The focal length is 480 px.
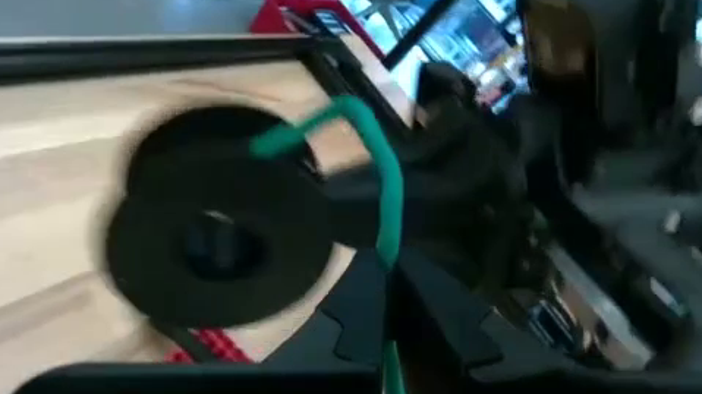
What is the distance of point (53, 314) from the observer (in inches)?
9.69

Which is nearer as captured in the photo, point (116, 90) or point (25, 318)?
point (25, 318)

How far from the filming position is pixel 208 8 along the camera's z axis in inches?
80.05

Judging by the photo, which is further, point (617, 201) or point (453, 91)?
point (453, 91)

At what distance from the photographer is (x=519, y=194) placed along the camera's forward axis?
0.15 metres

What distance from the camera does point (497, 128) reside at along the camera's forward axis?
0.18 metres

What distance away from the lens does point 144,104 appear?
369 mm

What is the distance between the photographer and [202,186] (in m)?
0.13

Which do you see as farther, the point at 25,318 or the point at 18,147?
the point at 18,147

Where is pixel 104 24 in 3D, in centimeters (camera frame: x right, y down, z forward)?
(-84.3, -59.2, 157.0)

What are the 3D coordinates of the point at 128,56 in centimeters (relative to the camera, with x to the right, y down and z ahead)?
(-17.8, -11.2, 36.8)

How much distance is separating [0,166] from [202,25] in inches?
72.61

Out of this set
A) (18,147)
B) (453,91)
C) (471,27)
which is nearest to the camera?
(453,91)

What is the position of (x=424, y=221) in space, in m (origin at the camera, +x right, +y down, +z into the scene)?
(0.025, 0.009, 0.165)

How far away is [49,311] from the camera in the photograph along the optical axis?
0.804ft

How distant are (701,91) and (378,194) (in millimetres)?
105

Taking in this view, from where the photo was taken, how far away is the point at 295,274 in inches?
5.58

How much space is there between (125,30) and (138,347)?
1.66 meters

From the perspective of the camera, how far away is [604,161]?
164mm

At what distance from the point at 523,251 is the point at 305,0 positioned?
225.5cm

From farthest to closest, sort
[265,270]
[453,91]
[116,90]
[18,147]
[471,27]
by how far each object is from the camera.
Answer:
[471,27], [116,90], [18,147], [453,91], [265,270]

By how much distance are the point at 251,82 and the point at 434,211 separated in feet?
1.19

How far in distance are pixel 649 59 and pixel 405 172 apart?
83 mm
